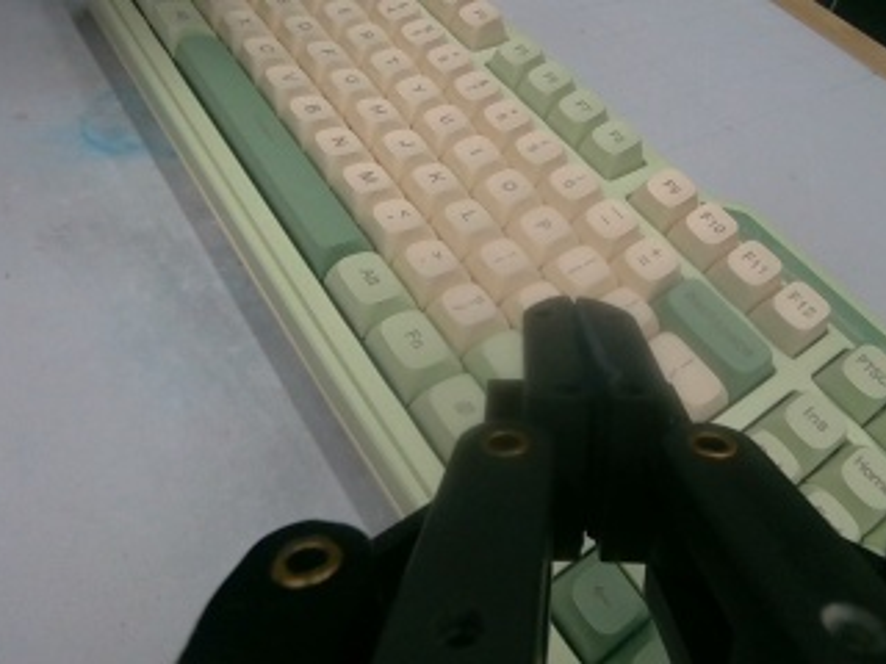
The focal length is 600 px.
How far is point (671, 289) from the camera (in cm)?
18.3
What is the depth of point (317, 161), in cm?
19.3
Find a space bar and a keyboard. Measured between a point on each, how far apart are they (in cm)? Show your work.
Space bar: pixel (328, 239), depth: about 17.0 cm
Keyboard: pixel (433, 186), depth: about 18.8 cm
Difference across the image: about 3.3 cm
Depth difference = 18.8 - 17.0 = 1.8 cm
Straight-line distance = sqrt(difference across the image^2 + depth difference^2) = sqrt(3.3^2 + 1.8^2) = 3.8 cm
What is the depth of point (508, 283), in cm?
17.3
